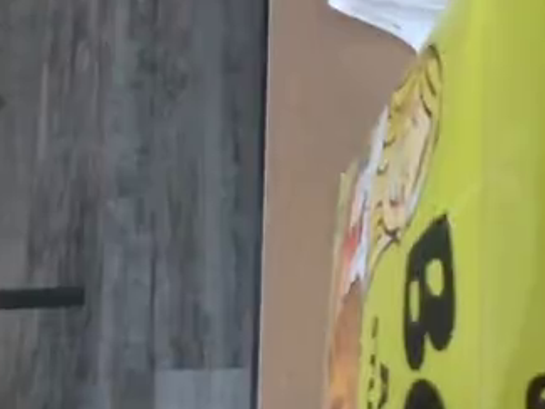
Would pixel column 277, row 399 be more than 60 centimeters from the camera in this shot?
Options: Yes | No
No
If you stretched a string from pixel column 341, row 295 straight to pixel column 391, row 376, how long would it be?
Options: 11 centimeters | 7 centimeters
7 centimeters
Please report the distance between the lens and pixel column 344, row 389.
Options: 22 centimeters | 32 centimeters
22 centimeters
